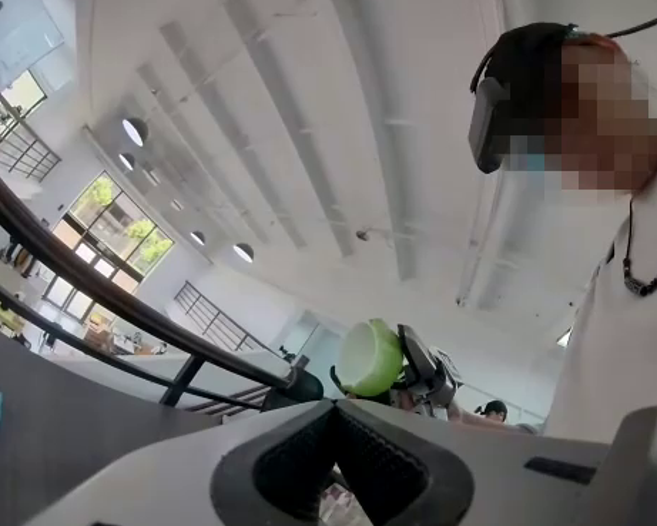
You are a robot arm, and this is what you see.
Tell which is farther away: the spot at (151, 405) or the point at (369, 355). Answer: the spot at (151, 405)
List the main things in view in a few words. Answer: Person with headset, green rounded object, black gripper fingers, dark curved rails, hanging lamps, windows, ceiling beams
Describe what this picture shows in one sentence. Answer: A tilted wide-angle view from a gripper shows a person wearing a headset, a rounded light green object beside another mechanical device, and a bright white room with ceiling beams, hanging lamps and large windows.
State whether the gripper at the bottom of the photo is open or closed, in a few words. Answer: Closed or nearly closed, with the tips together
